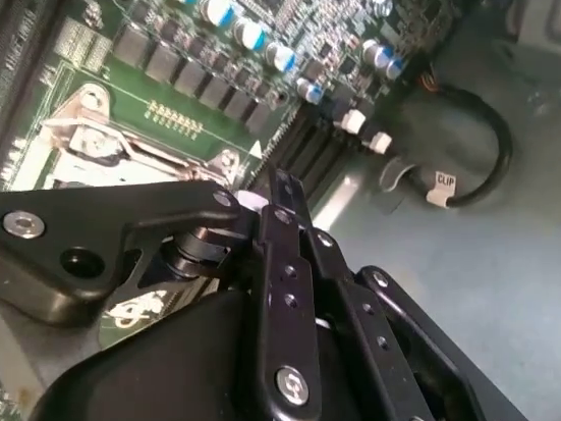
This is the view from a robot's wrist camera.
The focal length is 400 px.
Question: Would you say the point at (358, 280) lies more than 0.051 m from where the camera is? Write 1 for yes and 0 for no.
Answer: 1

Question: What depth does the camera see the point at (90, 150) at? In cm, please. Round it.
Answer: That's 13 cm.

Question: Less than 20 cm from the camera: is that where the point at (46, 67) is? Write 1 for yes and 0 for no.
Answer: 1

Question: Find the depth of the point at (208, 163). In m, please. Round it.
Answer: Close to 0.16 m.

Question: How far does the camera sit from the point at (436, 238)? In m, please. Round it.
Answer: It's 0.17 m away.

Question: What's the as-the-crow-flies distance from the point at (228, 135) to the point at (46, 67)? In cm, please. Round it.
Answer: Approximately 7 cm.

